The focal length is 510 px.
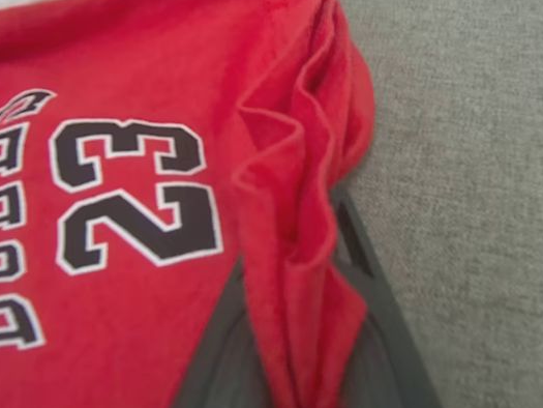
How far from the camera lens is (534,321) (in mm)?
85

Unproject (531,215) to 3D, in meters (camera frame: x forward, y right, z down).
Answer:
(0.097, 0.052, 0.002)

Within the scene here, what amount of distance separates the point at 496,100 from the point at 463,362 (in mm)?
65

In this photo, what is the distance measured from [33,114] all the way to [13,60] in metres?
0.024

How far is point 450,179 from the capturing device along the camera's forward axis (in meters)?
0.105

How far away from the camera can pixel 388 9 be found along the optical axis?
14.5 centimetres

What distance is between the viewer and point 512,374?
0.264 feet

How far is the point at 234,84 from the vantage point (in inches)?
4.82

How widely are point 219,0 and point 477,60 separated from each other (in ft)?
0.229

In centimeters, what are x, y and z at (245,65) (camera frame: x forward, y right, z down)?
(12.5, -0.6, -3.4)

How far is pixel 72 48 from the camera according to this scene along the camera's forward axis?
134mm

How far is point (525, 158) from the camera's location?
105 mm

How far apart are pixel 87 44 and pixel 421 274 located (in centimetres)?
10.1

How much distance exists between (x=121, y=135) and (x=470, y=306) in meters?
0.080

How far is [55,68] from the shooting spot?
0.428 ft

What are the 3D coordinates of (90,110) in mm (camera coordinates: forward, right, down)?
(119, -41, -21)

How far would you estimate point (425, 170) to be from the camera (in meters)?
0.107
